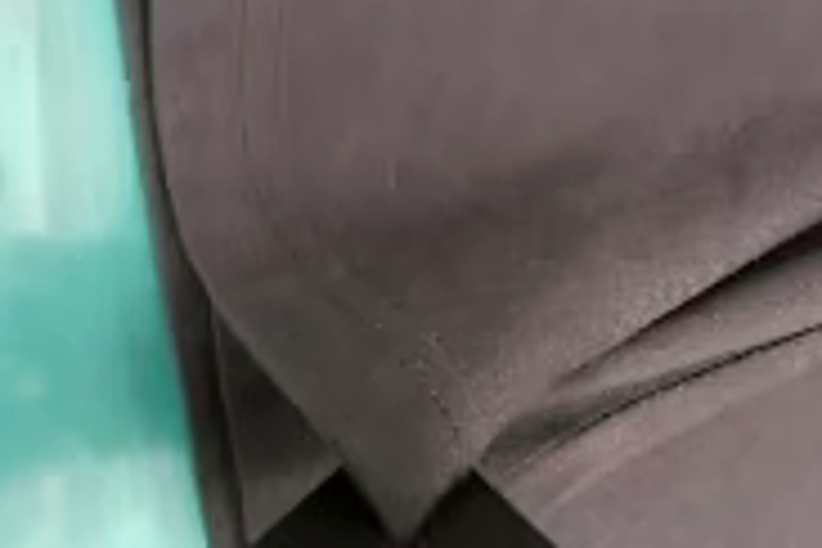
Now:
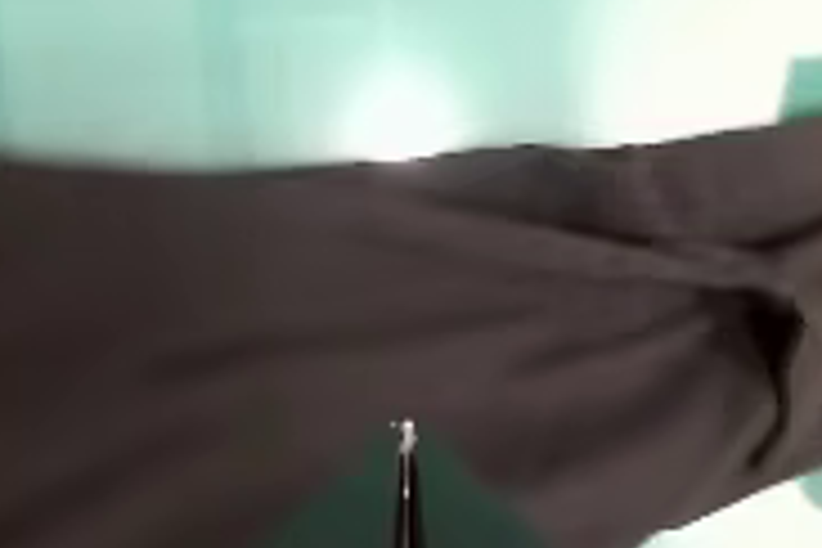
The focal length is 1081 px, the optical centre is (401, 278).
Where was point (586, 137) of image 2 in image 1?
out of view
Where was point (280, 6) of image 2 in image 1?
out of view
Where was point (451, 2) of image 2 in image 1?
out of view
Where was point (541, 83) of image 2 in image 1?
out of view
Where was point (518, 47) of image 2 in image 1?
out of view
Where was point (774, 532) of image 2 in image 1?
out of view
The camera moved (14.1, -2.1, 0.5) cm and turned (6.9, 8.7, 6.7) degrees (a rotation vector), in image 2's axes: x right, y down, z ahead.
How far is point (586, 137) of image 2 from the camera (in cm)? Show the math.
Match in image 1: out of view, so can't triangulate
Depth ≈ 41.1 cm
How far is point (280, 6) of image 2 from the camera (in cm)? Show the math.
Match in image 1: out of view, so can't triangulate
Depth ≈ 32.3 cm
